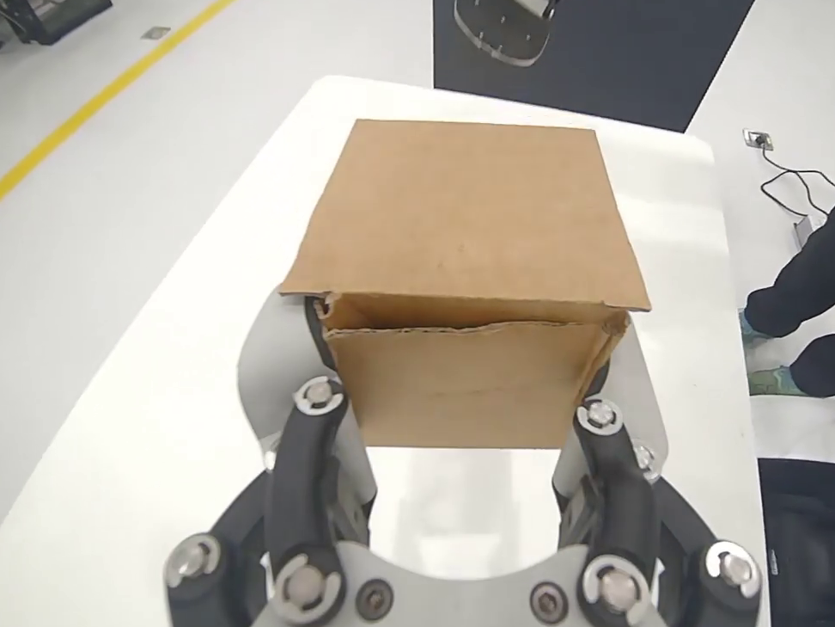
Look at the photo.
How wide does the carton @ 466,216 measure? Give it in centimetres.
about 8.4 centimetres
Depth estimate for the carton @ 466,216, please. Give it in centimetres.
about 10.9 centimetres
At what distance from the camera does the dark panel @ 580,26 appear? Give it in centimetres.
about 98.0 centimetres
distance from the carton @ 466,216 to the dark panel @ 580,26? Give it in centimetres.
about 114.3 centimetres
